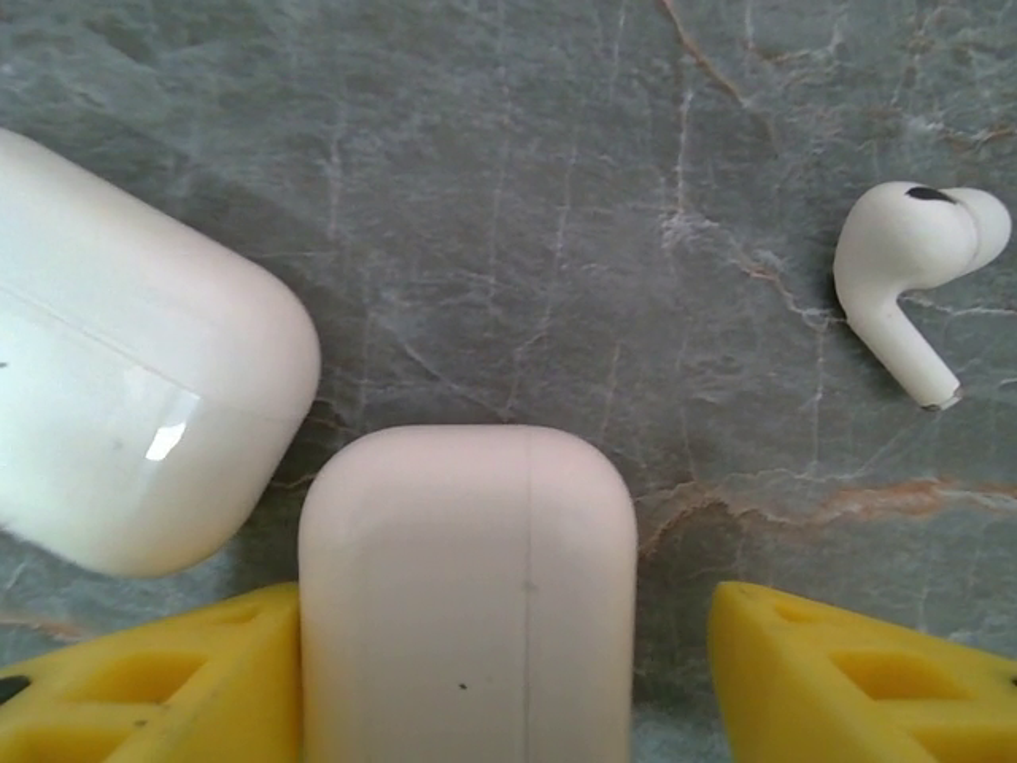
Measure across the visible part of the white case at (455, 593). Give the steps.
Actual size ~ 4.2 cm
Edges: (301, 593), (634, 593)
Apparent size = 634 - 301 = 333 px
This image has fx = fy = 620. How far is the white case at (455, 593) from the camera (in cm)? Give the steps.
Distance from the camera = focal length * actual size / apparent size = 620 * 4.2 / 333 = 7.8 cm
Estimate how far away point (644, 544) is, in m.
0.10
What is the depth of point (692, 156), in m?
0.09
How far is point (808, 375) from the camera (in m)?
0.10
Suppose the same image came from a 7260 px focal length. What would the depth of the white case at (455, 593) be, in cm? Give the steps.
Distance from the camera = focal length * actual size / apparent size = 7260 * 4.2 / 333 = 91.6 cm
